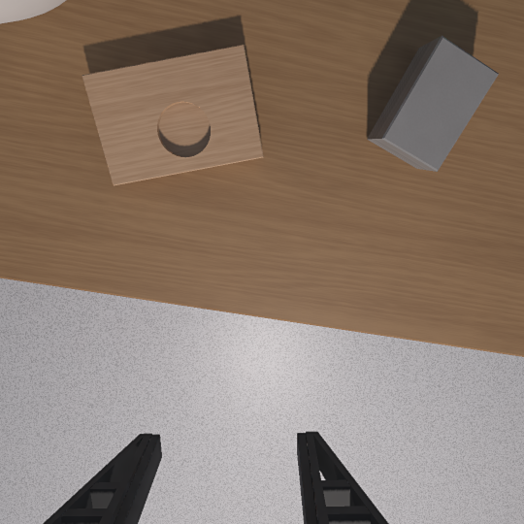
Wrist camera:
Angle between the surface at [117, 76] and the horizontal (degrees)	0
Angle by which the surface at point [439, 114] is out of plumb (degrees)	90
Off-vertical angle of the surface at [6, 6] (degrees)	6
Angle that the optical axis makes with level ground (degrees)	74
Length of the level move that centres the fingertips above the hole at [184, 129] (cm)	8
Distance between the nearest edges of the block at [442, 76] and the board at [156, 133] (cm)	6
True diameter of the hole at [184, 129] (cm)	3
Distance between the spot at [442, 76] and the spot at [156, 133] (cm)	15
